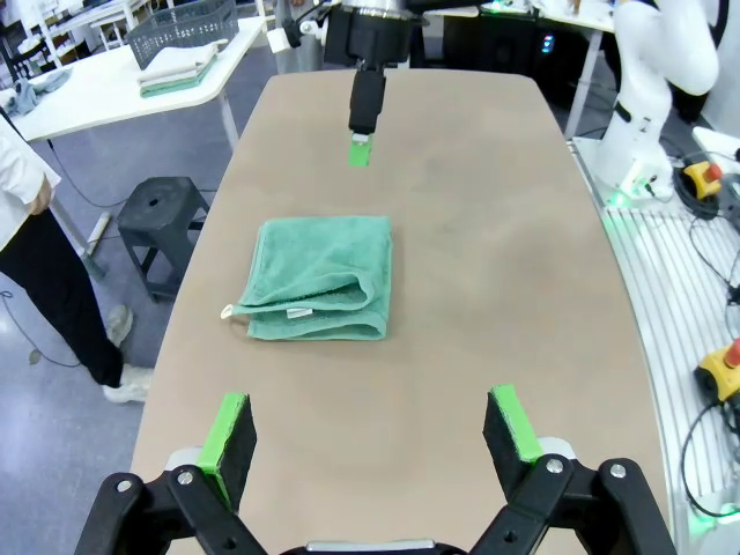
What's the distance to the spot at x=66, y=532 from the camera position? Approx. 41.4 inches.
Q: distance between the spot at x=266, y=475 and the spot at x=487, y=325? Approx. 11.7 inches.
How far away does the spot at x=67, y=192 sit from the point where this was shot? Approx. 83.4 inches.
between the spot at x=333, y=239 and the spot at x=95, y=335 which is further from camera The spot at x=95, y=335.
